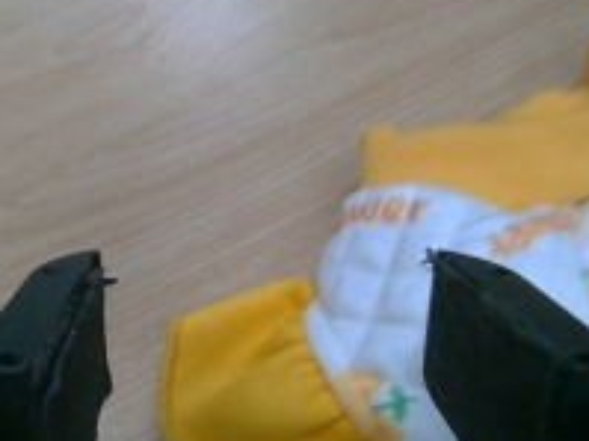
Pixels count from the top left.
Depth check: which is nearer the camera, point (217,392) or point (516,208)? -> Of point (217,392) and point (516,208), nearest the camera position is point (217,392).
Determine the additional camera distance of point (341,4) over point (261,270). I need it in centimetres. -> The depth of point (341,4) exceeds that of point (261,270) by 6.5cm.
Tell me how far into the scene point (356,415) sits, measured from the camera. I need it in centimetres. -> Point (356,415) appears at a camera distance of 12.4cm.
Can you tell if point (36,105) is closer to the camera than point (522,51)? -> Yep.
